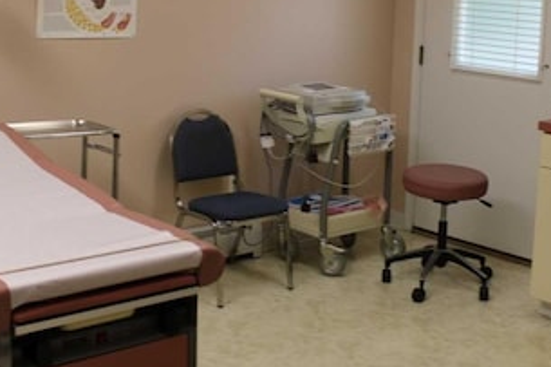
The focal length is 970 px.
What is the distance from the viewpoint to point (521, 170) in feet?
17.0

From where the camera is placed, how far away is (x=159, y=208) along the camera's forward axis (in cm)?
484

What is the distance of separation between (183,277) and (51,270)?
35 centimetres

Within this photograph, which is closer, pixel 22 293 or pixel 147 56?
pixel 22 293

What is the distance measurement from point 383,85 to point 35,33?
2263 millimetres

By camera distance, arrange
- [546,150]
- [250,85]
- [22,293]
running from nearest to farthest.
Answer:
[22,293] < [546,150] < [250,85]

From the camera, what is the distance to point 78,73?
174 inches

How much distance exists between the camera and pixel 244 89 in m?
5.07

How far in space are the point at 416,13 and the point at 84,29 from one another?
2074 mm

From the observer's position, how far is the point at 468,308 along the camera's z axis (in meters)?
4.56

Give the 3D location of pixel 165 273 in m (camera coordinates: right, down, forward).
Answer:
(-0.27, 0.22, 2.46)

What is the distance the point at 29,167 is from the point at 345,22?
2.76 meters

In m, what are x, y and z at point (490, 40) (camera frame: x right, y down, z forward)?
(1.18, -0.78, 5.23)

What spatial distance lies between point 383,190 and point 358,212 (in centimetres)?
57

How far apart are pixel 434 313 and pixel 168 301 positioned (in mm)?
2244

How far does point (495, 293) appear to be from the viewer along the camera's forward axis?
476cm

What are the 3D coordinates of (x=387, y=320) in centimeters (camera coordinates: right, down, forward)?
(51, 62, 440)

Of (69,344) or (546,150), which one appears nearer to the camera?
(69,344)

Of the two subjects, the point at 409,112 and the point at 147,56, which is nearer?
the point at 147,56

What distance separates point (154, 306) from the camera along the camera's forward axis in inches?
100

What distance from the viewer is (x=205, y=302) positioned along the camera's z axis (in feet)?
15.0

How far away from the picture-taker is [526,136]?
512 centimetres

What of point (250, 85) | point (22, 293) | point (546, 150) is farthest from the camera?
point (250, 85)
